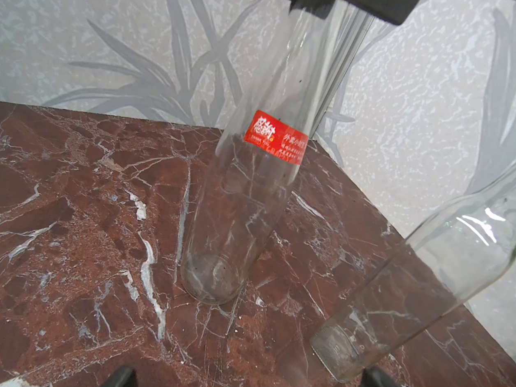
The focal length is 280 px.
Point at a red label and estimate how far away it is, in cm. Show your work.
Location: (269, 134)
Edge pixels: (250, 124), (304, 152)
Size in the image = √((304 - 250)² + (152 - 124)²) = 61 px
Real size ≈ 3.9 cm
Distance = focal length × real size / size in the image = 280 × 3.9 / 61 = 17.9 cm
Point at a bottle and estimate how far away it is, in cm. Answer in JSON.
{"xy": [466, 242], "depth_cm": 18.4}
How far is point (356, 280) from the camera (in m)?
0.408
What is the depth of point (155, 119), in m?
0.582
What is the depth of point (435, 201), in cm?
51.3
